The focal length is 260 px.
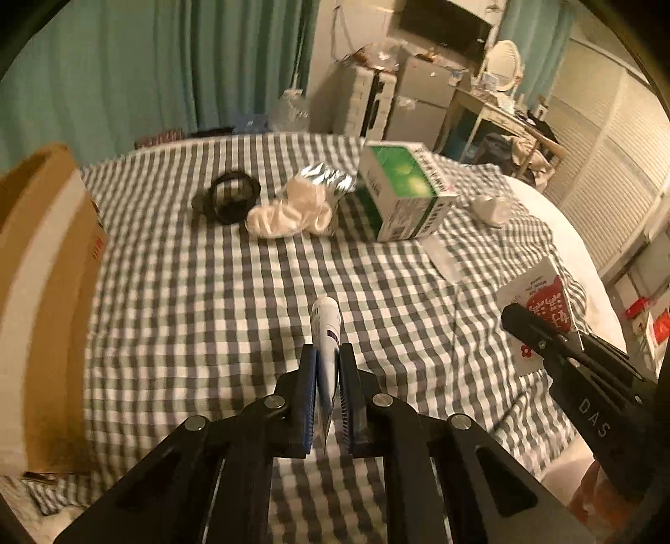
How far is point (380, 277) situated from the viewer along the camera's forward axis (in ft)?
0.834

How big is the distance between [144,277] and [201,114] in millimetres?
1949

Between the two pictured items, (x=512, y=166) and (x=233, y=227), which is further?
(x=512, y=166)

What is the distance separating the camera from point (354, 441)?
6.5 centimetres

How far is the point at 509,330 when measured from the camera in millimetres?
131

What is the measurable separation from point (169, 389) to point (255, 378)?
2.88 inches

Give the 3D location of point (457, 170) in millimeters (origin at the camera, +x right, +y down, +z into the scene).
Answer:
(257, -225, 418)

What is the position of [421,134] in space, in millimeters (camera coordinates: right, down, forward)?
(661, -1038, 1452)

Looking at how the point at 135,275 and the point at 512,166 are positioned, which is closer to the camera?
the point at 135,275

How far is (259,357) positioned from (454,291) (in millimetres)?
205

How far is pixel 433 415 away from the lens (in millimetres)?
186

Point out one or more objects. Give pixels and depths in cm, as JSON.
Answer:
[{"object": "checked cloth", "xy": [188, 293], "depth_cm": 21.4}, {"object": "white tube", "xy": [325, 334], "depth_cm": 12.6}]

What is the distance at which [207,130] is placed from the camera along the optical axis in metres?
1.602

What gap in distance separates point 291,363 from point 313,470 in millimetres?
88

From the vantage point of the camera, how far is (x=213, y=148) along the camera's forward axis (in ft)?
1.077

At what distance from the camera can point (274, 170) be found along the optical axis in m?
0.322

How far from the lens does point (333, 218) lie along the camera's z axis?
28.5 cm

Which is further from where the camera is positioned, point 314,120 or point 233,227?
point 314,120
